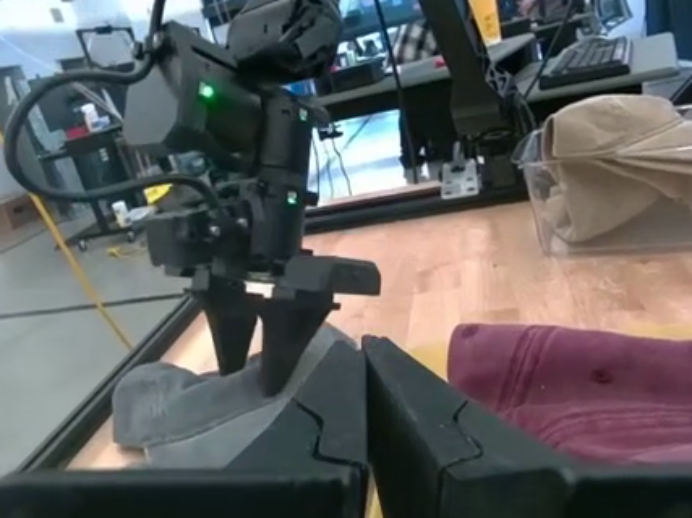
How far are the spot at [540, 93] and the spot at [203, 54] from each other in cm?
93 centimetres.

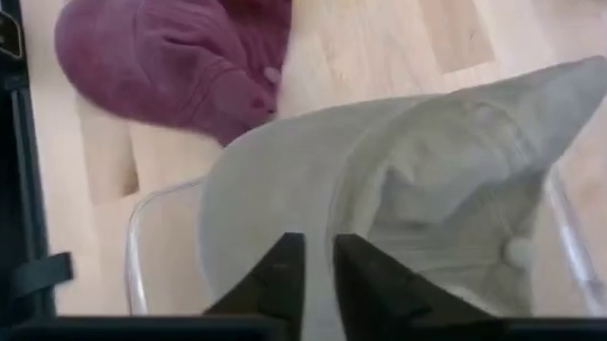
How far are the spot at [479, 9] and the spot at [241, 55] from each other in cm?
21 centimetres.

